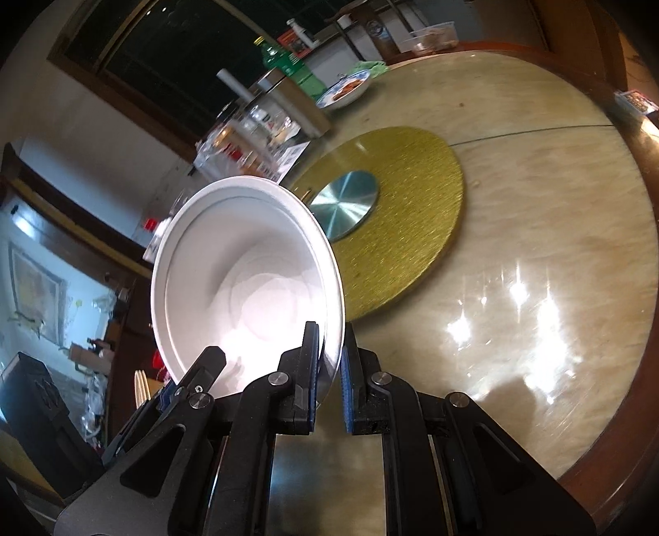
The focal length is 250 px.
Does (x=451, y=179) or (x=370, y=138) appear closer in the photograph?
(x=451, y=179)

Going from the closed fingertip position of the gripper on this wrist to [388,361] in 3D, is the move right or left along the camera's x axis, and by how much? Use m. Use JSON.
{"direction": "right", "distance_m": 0.054}

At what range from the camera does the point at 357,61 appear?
3.759 ft

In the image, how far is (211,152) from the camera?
1.484ft

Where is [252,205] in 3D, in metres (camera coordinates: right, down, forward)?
(-0.044, -0.038, 0.144)

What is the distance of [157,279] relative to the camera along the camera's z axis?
0.153m

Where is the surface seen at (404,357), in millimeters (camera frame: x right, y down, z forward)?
(68, 76, 203)

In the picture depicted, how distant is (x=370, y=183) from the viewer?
0.302 meters

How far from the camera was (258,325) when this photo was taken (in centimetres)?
17.1

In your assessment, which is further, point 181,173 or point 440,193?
point 181,173

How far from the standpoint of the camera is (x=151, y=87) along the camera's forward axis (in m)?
1.002

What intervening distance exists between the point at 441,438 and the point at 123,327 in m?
1.508

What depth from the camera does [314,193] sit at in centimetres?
37.7

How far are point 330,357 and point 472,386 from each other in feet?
0.434

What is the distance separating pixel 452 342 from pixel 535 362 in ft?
0.244

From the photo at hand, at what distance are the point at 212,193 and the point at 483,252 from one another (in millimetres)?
219

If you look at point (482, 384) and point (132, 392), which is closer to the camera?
point (482, 384)

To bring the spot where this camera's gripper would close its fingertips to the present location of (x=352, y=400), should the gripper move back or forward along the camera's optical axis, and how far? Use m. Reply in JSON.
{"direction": "back", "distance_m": 0.057}

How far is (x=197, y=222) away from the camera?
0.506 feet

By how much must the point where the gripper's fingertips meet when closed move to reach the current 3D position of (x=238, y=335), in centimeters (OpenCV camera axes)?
(-6.5, 1.2, 4.5)

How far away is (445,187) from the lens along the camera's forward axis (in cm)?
23.0

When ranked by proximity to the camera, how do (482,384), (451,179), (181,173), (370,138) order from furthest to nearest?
(181,173) > (370,138) > (451,179) > (482,384)

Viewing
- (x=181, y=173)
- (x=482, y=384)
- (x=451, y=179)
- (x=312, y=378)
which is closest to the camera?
(x=312, y=378)

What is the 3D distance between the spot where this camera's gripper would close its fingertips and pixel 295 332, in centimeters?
3.6

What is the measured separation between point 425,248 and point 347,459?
0.678 feet

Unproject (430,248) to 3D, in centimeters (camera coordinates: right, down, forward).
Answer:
(9.3, -1.8, 21.3)

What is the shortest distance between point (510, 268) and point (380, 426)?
0.182 metres
